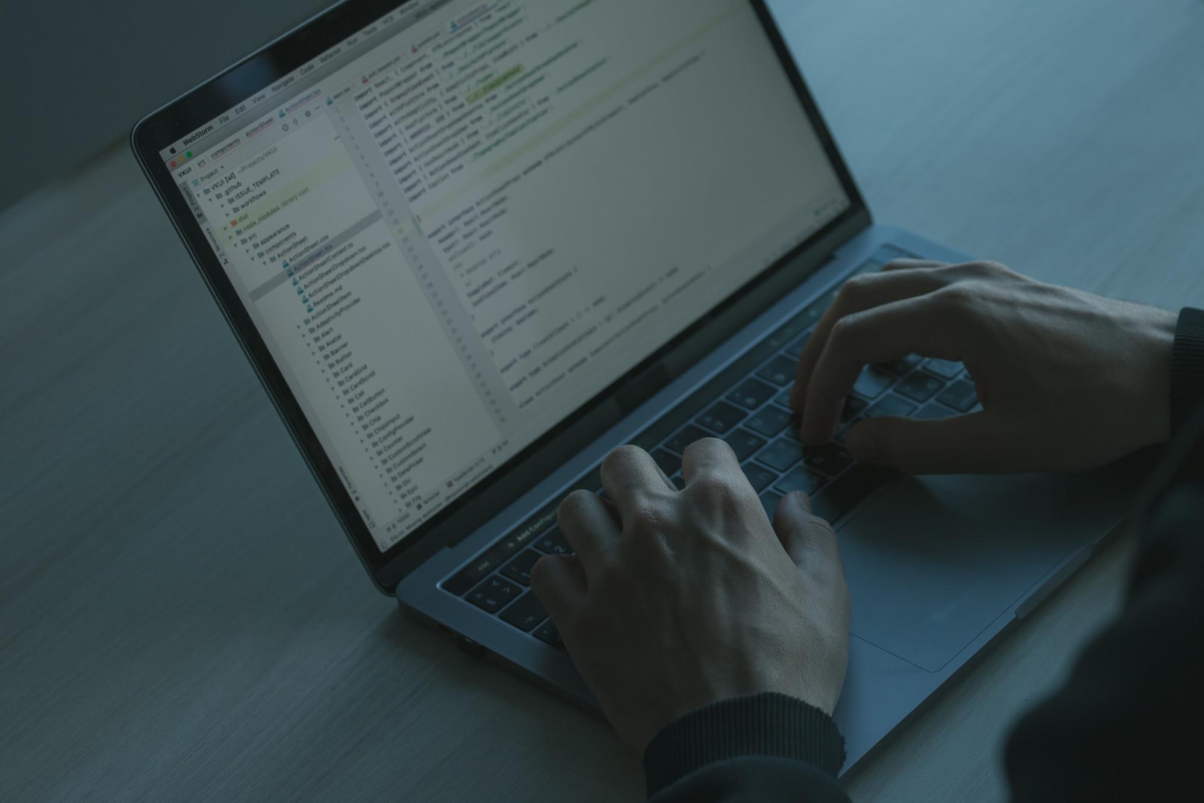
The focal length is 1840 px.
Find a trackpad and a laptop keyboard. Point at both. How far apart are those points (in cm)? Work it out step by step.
Trackpad: at (963, 553), depth ~ 70.8 cm
Laptop keyboard: at (750, 438), depth ~ 78.0 cm
Gap in the image plane ~ 8.7 cm
Depth gap = 78.0 - 70.8 = 7.2 cm
Straight-line distance = sqrt(gap in the image plane**2 + depth gap**2) = sqrt(8.7**2 + 7.2**2) = 11.3 cm
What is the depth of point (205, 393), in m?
0.877
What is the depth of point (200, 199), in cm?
71.9
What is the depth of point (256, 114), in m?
0.727
